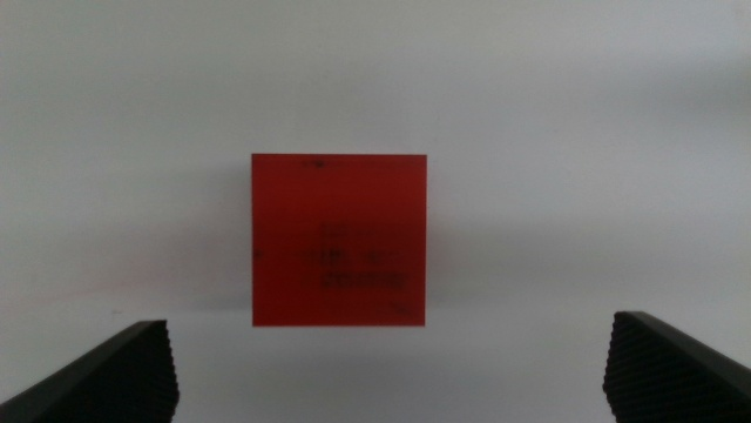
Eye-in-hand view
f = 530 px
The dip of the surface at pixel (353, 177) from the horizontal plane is 14°.
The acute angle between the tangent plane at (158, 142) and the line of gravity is 90°.
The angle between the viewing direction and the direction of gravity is 6°.
